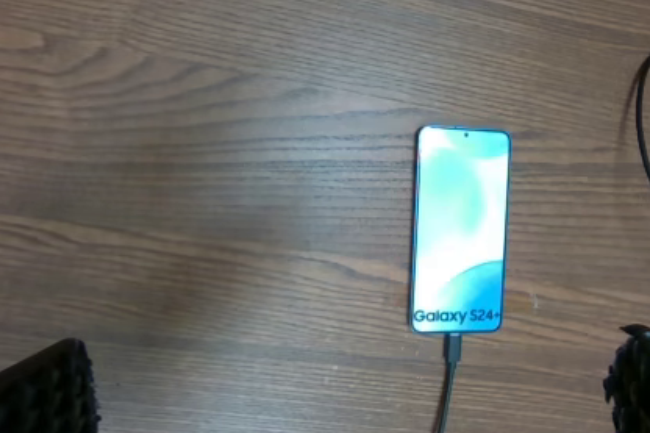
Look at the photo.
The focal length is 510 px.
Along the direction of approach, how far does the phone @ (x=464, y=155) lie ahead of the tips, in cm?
28.7 cm

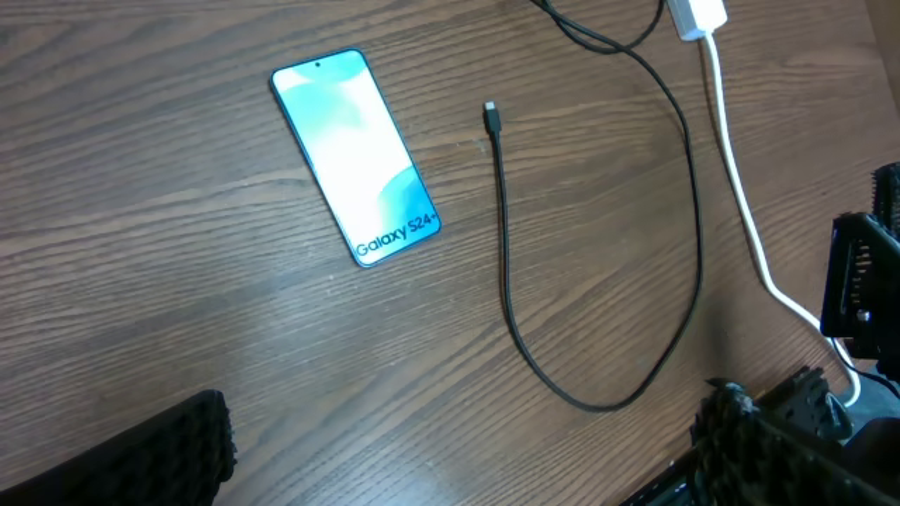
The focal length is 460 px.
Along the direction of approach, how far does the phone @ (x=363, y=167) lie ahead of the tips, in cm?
26.8 cm

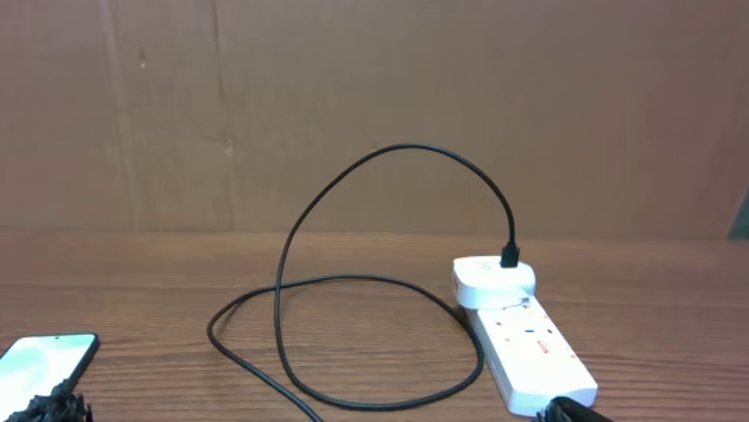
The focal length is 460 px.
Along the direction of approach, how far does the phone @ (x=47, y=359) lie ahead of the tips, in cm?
23.7 cm

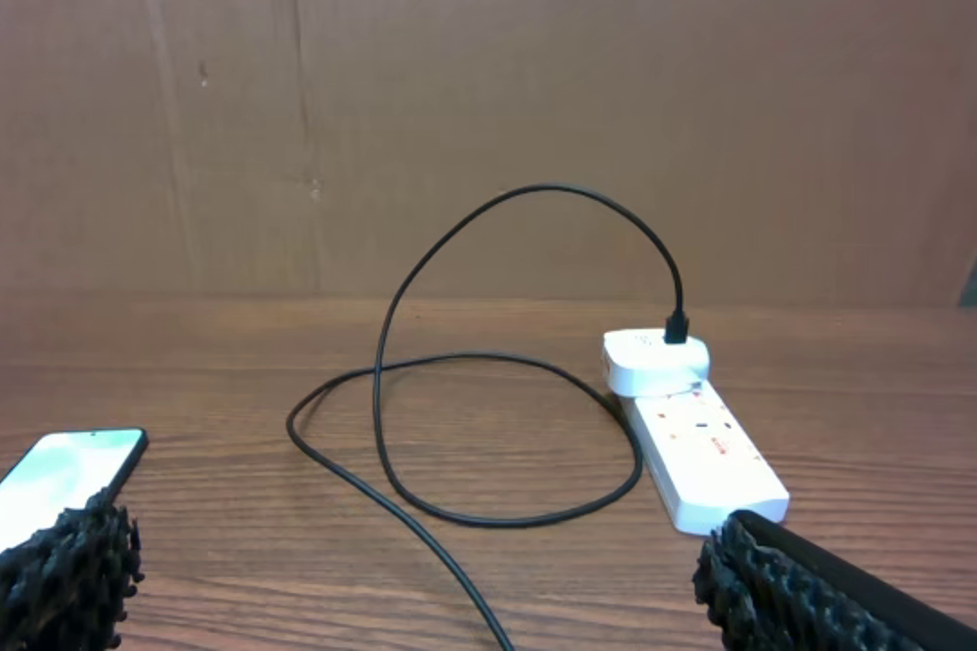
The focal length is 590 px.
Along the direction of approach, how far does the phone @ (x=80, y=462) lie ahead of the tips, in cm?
23.7 cm

